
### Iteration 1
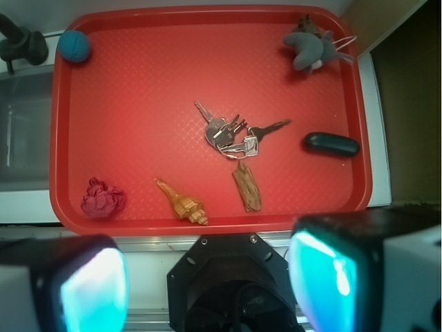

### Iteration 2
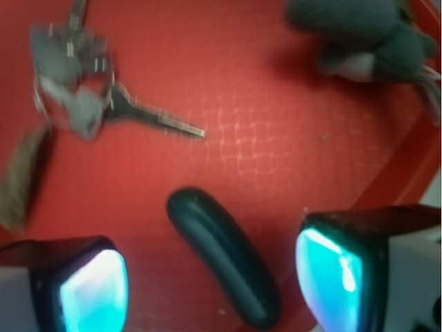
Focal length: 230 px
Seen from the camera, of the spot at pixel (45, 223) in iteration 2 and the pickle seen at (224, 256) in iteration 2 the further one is the spot at pixel (45, 223) in iteration 2.
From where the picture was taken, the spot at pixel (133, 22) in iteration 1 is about 12.0 in away.
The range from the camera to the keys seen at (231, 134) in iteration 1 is 11.7 in.
